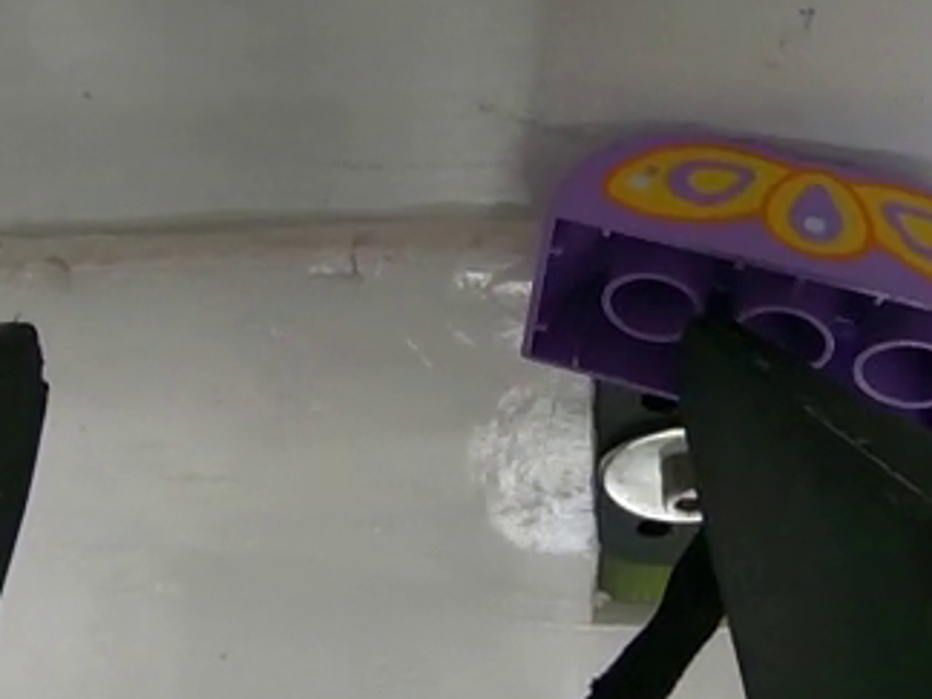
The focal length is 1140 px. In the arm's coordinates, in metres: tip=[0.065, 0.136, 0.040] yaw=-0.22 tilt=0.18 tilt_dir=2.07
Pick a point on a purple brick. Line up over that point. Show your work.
Purple brick: pixel (907, 291)
Where the gripper would land: (381, 226)
Error right in the image ≈ 0.061 m
Error up in the image ≈ 0.023 m (as if seen from straight overhead; perspective puts the point's pixel below the landing spot)
Image right, in the arm's axes = (cos(yaw), sin(yaw)) = (cos(-0.22), sin(-0.22)) = (0.976, -0.218)
Image up, in the arm's axes = (-sin(yaw), cos(yaw)) = (0.218, 0.976)
Move = error right × image right + error up × image up = 0.061 × (0.976, -0.218) + 0.023 × (0.218, 0.976) = (0.065, 0.009) m
Goal = tip + move = (0.065, 0.136) + (0.065, 0.009) = (0.130, 0.145) m
Distance to move = √(0.065² + 0.009²) = 0.066 m
Lined up to begin with (within 0.02 m)? 0.066 ≥ 0.02, so no
